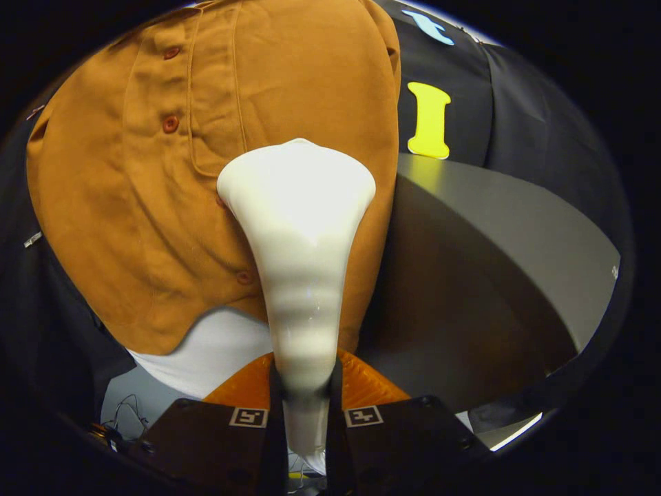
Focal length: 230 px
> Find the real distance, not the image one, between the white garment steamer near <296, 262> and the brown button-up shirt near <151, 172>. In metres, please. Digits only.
0.146
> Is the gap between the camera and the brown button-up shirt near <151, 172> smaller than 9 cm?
no
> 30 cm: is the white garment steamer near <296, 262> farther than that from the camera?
no
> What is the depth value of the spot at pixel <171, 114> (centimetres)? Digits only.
10.6
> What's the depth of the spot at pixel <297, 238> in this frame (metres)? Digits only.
0.109
